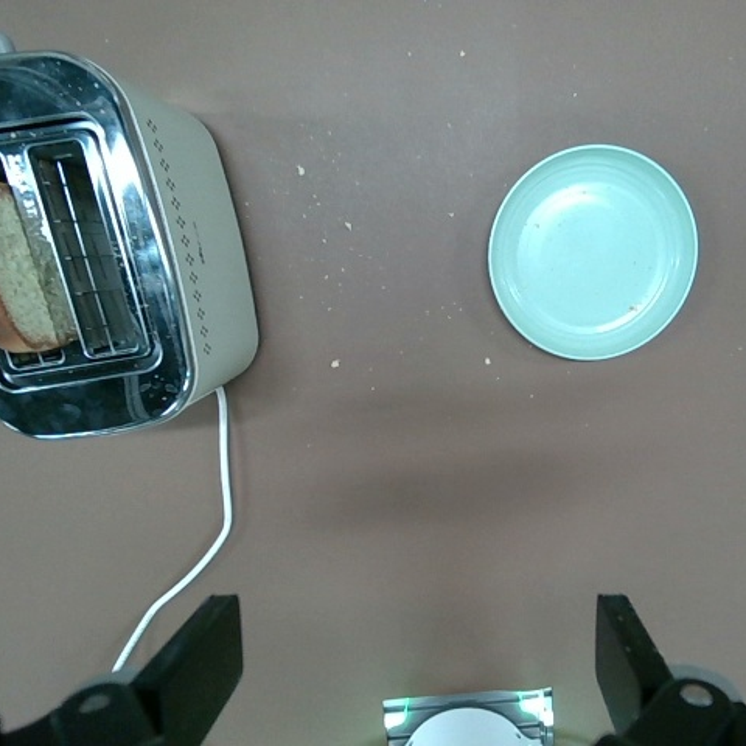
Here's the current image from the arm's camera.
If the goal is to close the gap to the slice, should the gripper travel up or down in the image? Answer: up
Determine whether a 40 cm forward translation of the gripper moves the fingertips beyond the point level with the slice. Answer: yep
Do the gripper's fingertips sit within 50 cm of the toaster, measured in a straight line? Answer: yep
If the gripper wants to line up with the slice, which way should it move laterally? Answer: left
